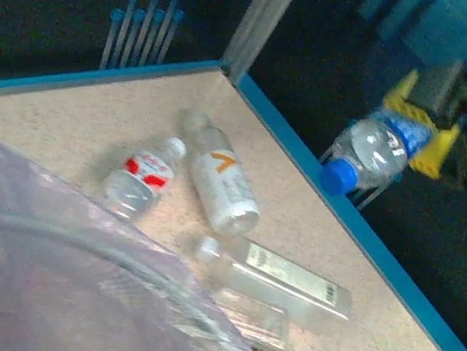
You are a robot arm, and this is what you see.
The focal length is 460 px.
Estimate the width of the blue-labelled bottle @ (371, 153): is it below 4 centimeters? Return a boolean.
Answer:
False
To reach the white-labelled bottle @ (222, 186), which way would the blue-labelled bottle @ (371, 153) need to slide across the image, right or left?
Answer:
Left.
